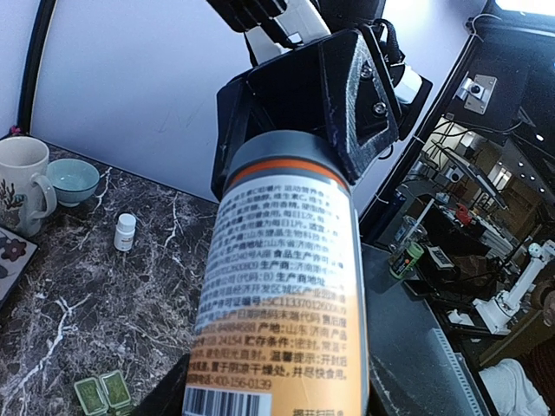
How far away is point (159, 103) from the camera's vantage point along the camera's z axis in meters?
0.634

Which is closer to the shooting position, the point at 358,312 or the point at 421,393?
the point at 358,312

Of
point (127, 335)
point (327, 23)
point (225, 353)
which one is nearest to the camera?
point (225, 353)

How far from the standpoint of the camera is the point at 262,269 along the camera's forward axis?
0.075m

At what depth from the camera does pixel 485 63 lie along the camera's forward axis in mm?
589

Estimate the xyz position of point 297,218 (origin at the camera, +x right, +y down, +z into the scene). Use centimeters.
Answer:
(0.8, 0.3, 8.5)

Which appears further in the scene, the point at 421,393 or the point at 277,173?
the point at 421,393

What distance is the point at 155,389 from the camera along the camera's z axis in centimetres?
6.6

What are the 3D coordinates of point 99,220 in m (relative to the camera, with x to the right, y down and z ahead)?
(-0.312, 0.020, 0.482)

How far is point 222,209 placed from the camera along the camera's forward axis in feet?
0.337

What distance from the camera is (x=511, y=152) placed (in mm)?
3787

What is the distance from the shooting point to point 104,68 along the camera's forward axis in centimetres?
57.0

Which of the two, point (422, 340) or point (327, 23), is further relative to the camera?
point (422, 340)

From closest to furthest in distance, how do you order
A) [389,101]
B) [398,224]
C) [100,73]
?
[389,101]
[100,73]
[398,224]

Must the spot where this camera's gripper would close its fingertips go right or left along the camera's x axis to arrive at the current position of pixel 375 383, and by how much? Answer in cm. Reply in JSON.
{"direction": "right", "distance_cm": 2.6}

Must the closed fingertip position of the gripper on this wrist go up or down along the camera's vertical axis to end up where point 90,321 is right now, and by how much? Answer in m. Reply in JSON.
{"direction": "down", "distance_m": 0.095}

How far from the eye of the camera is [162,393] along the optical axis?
0.064 m

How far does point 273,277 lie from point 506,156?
18.038 feet

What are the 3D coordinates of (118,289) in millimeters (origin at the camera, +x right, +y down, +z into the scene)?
(-225, 118, 392)

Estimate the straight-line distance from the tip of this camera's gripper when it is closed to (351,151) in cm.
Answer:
8.1

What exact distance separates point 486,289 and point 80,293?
3750 millimetres

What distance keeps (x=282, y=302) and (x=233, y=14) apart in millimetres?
143

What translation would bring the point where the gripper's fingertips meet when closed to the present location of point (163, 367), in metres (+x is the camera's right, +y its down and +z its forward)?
(-0.140, 0.149, 0.237)

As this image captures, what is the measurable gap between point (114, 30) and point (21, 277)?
548 mm

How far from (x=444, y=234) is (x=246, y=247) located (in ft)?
11.866

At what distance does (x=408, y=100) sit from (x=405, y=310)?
52.1cm

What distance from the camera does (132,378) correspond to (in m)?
0.295
